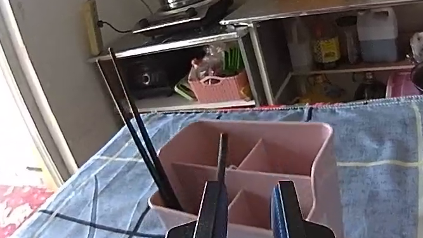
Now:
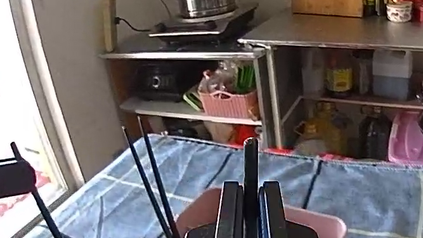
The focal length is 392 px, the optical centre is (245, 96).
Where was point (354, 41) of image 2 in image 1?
[334, 5]
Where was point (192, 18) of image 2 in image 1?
[172, 9]
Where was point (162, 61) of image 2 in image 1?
[148, 56]
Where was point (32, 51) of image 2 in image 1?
[20, 64]
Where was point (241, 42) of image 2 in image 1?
[223, 23]
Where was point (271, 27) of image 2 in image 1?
[251, 7]
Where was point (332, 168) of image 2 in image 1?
[323, 112]
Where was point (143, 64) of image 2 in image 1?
[130, 63]
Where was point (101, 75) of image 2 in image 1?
[92, 82]
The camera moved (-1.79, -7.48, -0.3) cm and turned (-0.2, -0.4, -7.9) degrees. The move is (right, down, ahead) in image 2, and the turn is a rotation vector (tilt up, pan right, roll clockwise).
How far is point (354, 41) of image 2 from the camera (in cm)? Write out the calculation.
Same point in image 1: (334, 5)
Lens distortion: small
With the camera's turn undone = (334, 5) rotated by (0.2, 0.4, 7.9) degrees = (349, 17)
Shift in y = 17 - 41 = -24 px
Pixels from centre = 17 - 96 = -79 px
Depth = (focal length * move down - pixels from centre * move ahead) / shift = (392 * (-7.48) - (-79) * (-0.3)) / (-24) = (-2932.16 - 23.7) / (-24) = -2955.86 / (-24) = 123.2 cm
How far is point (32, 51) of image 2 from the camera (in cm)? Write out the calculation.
Same point in image 1: (20, 64)
Lens distortion: too large to triangulate
Depth by eye ≈ 135.3 cm
